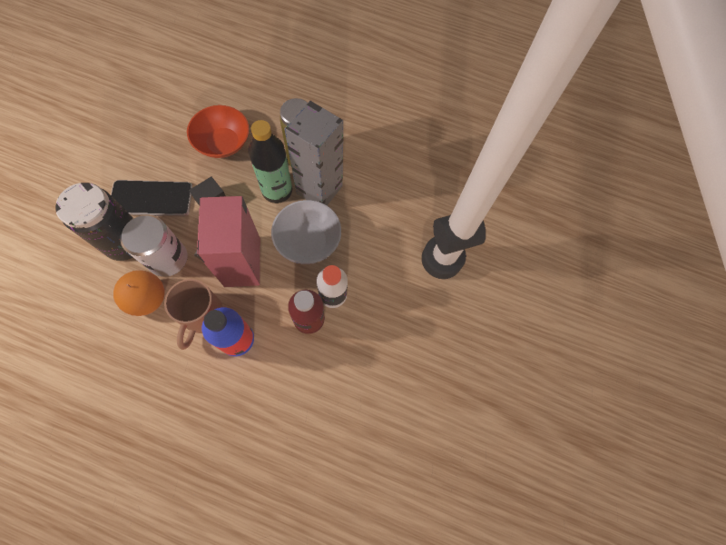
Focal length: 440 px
Prompt: Find the depth of the spot at pixel x=9, y=7.
Response: 0.988 meters.

Prompt: Find the distance between the box near x=229, y=241 and the camera.
Response: The depth is 0.652 meters.

Prompt: What's the distance from my viewpoint to the bowl near x=218, y=131?
Response: 0.902 meters from the camera.

Prompt: distance from the bottle near x=269, y=163 to the bowl near x=218, y=131?
Response: Looks like 0.248 meters.

Prompt: depth of the bottle near x=269, y=163
Response: The camera is 0.733 meters from the bottle near x=269, y=163.

Prompt: Which is at a greater distance from the camera, the spot at pixel x=330, y=173 or the spot at pixel x=695, y=126?
Response: The spot at pixel x=330, y=173 sits farther back.

Prompt: Give the depth of the spot at pixel x=243, y=281 relative to the camera.
Response: Roughly 0.771 meters from the viewpoint.

Prompt: Distance, the spot at pixel x=693, y=49 to the box near x=229, y=241?
Response: My estimate is 0.566 meters.

